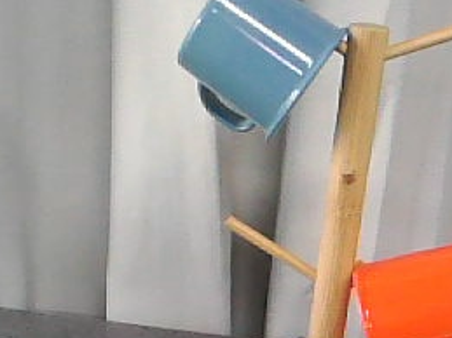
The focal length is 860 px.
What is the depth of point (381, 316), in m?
0.484
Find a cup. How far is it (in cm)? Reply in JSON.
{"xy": [253, 49], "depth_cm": 44.3}
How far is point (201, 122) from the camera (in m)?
0.640
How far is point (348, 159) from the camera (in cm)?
46.4
